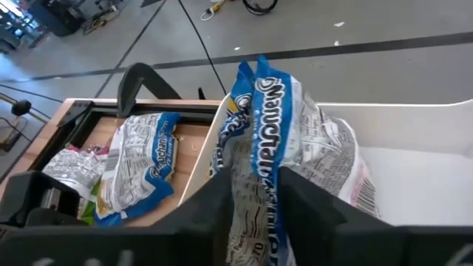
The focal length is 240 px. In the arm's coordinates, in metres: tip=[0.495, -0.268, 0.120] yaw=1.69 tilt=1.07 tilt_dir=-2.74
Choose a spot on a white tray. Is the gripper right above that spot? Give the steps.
White tray: pixel (414, 159)
Spot straight below the gripper: (257, 174)
Error right in the picture ≈ 0.088 m
Error up in the picture ≈ 0.047 m
Picture right, in the arm's axes = (cos(yaw), sin(yaw)) = (cos(1.69), sin(1.69)) = (-0.119, 0.993)
Picture up, in the arm's axes = (-sin(yaw), cos(yaw)) = (-0.993, -0.119)
Move = error right × picture right + error up × picture up = 0.088 × (-0.119, 0.993) + 0.047 × (-0.993, -0.119) = (-0.057, 0.082) m
Target = tip + move = (0.495, -0.268) + (-0.057, 0.082) = (0.438, -0.186) m
Distance to move = √((-0.057)² + 0.082²) = 0.100 m
Lined up (within 0.02 m)? 0.100 ≥ 0.02, so no
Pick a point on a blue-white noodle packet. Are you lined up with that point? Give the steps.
Blue-white noodle packet: pixel (284, 133)
Spot straight below the gripper: (257, 174)
Error right in the picture ≈ 0.016 m
Error up in the picture ≈ 0.016 m
Picture right, in the arm's axes = (cos(yaw), sin(yaw)) = (cos(1.69), sin(1.69)) = (-0.119, 0.993)
Picture up, in the arm's axes = (-sin(yaw), cos(yaw)) = (-0.993, -0.119)
Move = error right × picture right + error up × picture up = 0.016 × (-0.119, 0.993) + 0.016 × (-0.993, -0.119) = (-0.018, 0.014) m
Target = tip + move = (0.495, -0.268) + (-0.018, 0.014) = (0.477, -0.254) m
Distance to move = √((-0.018)² + 0.014²) = 0.023 m
Lined up (within 0.02 m)? 0.023 ≥ 0.02, so no
